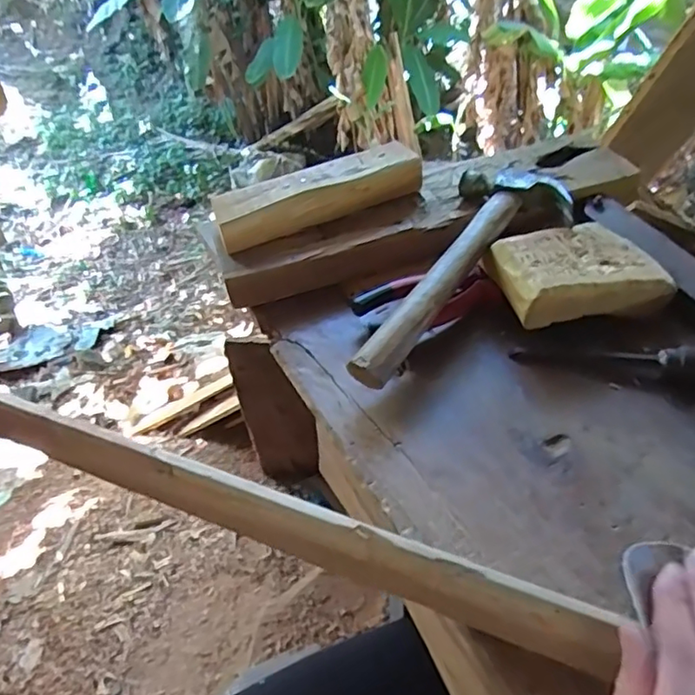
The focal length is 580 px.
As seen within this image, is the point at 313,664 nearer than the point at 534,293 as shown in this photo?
No

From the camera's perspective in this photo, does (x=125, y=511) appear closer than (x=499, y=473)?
No

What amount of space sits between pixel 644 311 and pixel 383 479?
27.1cm

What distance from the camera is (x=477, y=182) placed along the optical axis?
59.5cm

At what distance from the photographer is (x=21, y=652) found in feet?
3.593

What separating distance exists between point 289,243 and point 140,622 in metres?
0.897

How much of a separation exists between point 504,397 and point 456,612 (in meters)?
0.179

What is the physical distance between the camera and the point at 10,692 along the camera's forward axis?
1.042 metres

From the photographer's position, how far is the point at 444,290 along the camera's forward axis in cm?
49.8

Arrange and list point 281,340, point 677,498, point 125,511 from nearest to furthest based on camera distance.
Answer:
1. point 677,498
2. point 281,340
3. point 125,511

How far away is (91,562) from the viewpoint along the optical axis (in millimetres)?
1249

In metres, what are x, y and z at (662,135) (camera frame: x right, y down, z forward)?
(0.479, -0.324, 0.887)

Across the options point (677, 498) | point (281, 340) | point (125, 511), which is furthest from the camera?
point (125, 511)

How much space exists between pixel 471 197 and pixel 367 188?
11.0 centimetres

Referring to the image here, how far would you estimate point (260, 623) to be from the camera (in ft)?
3.542

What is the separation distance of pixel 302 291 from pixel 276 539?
268mm

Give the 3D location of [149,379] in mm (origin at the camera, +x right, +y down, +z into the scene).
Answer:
(-897, 143, 2617)

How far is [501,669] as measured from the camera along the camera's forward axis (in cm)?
33.2

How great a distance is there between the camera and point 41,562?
4.157 ft

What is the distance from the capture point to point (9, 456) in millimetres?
1707

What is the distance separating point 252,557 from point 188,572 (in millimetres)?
137

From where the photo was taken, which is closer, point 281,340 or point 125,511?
point 281,340

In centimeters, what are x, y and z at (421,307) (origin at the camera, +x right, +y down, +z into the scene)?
(6.1, -3.3, 47.7)
